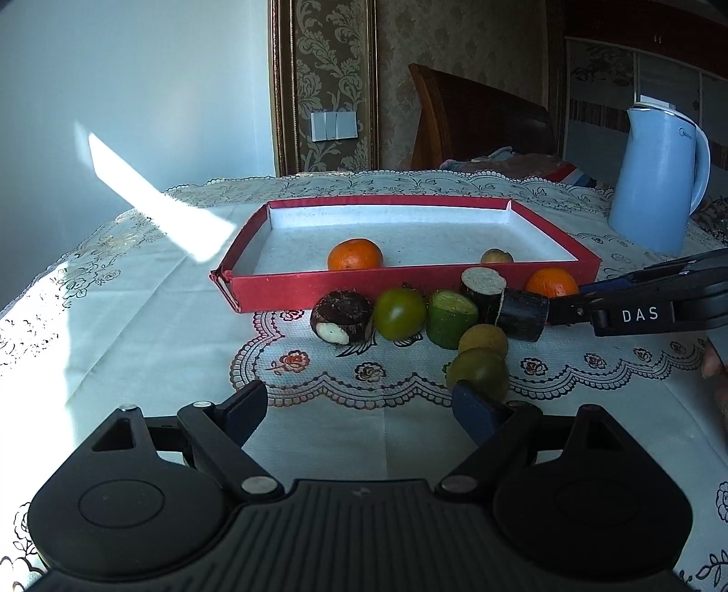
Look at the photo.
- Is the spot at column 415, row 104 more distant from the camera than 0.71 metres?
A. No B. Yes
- B
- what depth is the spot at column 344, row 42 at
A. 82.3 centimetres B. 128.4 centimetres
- A
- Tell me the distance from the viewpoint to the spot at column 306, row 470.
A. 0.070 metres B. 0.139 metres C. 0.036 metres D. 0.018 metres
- B
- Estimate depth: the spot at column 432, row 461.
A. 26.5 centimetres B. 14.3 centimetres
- B
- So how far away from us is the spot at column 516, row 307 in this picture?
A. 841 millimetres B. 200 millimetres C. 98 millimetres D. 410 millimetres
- B
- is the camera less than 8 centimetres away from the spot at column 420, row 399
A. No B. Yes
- A
